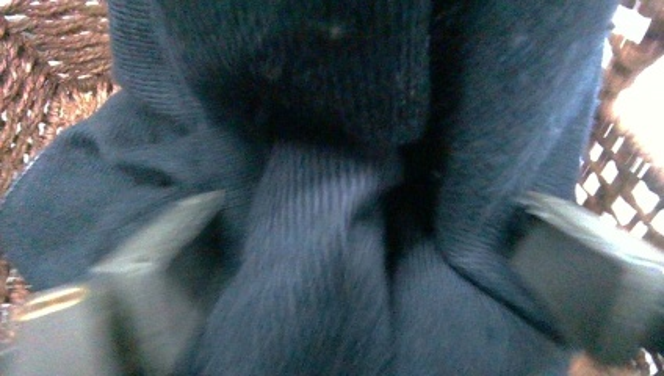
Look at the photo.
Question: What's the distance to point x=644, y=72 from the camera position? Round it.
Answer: 11 cm

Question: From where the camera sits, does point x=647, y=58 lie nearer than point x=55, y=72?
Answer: Yes

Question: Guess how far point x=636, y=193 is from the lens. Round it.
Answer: 12 cm

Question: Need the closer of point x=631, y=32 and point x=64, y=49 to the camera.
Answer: Point x=631, y=32

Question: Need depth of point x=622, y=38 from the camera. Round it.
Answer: 12 cm

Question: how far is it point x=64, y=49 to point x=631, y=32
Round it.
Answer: 27 cm

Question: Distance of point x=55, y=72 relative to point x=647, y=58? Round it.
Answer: 29 cm

